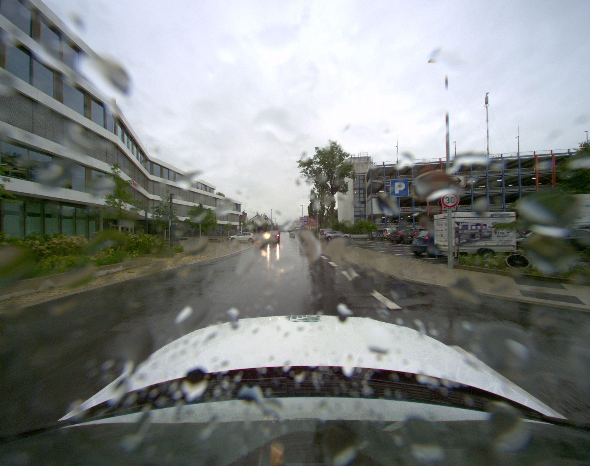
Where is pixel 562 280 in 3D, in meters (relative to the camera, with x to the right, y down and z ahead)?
(7.28, 1.33, 6.09)

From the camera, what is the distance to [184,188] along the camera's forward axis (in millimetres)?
58831

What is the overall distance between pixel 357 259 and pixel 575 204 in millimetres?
9864

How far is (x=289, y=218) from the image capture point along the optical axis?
53169mm

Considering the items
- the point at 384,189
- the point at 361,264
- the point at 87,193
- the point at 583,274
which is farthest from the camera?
the point at 384,189

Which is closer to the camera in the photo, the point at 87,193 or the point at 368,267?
the point at 368,267

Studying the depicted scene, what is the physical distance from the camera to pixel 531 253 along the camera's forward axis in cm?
810

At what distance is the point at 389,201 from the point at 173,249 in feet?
146

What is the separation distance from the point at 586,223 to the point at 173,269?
1807cm

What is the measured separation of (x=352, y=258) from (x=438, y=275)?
5.51 m

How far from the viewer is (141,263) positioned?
1004cm

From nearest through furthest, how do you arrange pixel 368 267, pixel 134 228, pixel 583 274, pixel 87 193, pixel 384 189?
pixel 583 274, pixel 368 267, pixel 87 193, pixel 384 189, pixel 134 228

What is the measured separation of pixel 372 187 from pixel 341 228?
10658mm

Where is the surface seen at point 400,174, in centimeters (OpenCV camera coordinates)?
(411, -230, 898)

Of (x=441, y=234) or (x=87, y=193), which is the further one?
(x=87, y=193)

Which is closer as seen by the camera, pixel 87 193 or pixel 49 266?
pixel 49 266

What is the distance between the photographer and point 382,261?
10.9 meters

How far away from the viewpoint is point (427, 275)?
7449mm

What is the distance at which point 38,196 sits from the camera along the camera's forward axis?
2100 cm

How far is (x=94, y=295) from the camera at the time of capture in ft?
24.2

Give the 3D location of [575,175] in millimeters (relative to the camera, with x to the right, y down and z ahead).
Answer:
(43244, -8746, 34503)

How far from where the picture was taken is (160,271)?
345 inches

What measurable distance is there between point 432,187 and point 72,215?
164 ft
